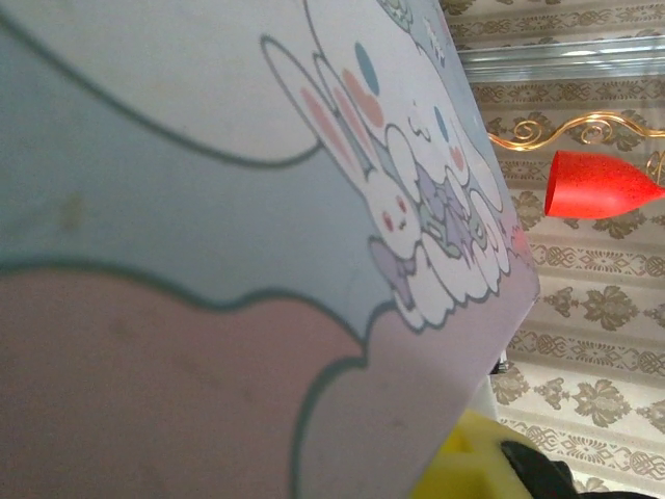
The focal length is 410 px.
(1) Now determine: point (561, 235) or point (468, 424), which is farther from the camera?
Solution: Point (561, 235).
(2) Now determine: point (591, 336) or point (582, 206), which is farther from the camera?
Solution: Point (591, 336).
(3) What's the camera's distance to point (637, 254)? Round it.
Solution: Approximately 24 in.
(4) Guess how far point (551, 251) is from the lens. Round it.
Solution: Approximately 26 in.
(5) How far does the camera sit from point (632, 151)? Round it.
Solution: Approximately 25 in.
